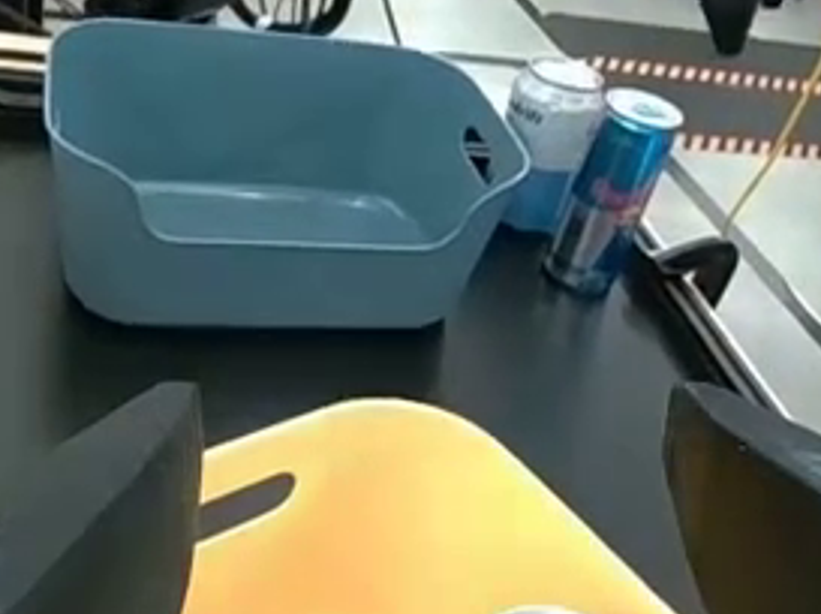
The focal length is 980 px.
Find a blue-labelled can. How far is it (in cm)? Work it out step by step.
Location: (636, 136)
Endpoints: (573, 290), (650, 94)
Span in the image = sqrt((650 - 573)^2 + (290 - 94)^2) = 211 px
Actual span ≈ 14.4 cm
Depth = focal length * actual span / span in the image = 980 * 14.4 / 211 = 66.9 cm
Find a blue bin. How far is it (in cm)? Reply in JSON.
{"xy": [281, 200], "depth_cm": 71.1}
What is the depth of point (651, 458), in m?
0.567
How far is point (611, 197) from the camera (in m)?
0.657
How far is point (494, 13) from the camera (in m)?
3.632
